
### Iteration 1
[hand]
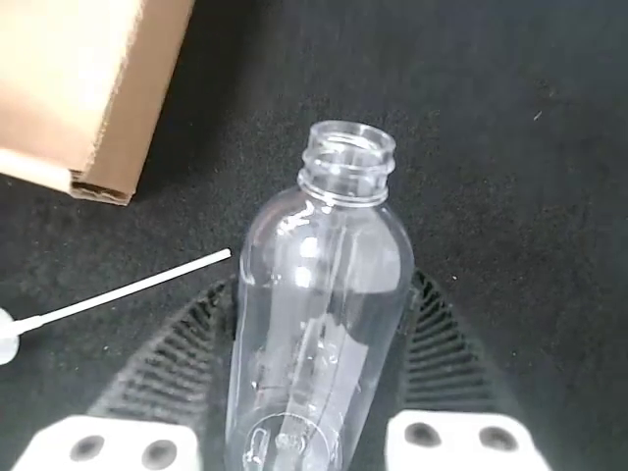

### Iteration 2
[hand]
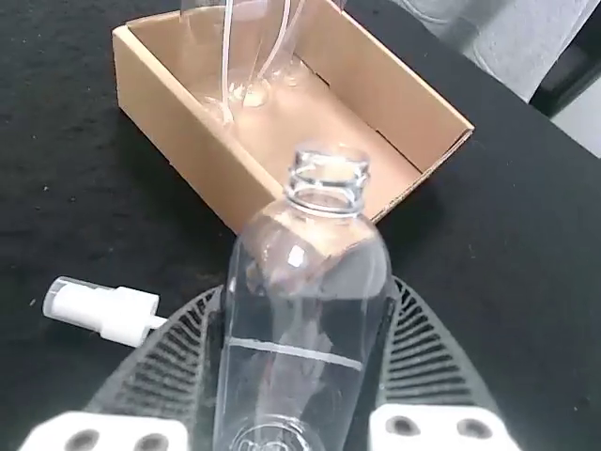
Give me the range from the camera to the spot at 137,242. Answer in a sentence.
The z-distance from the camera to the spot at 137,242 is 20.7 centimetres.
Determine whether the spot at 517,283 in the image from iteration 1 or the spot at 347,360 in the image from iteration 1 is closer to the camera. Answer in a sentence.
Between the spot at 517,283 in the image from iteration 1 and the spot at 347,360 in the image from iteration 1, the one more in the foreground is the spot at 347,360 in the image from iteration 1.
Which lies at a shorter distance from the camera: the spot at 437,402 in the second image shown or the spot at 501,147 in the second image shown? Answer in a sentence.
Between the spot at 437,402 in the second image shown and the spot at 501,147 in the second image shown, the one that comes first in depth is the spot at 437,402 in the second image shown.
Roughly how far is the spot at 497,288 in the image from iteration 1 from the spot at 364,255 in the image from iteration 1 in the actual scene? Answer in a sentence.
The 3D distance between the spot at 497,288 in the image from iteration 1 and the spot at 364,255 in the image from iteration 1 comes to 10.6 centimetres.
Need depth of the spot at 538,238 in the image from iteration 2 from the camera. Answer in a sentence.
The image puts the spot at 538,238 in the image from iteration 2 at a depth of 29.8 centimetres.
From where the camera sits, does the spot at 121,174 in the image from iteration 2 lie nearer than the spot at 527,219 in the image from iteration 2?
Yes
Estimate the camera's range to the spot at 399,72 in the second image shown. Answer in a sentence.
In camera coordinates, the spot at 399,72 in the second image shown has a depth of 27.0 centimetres.
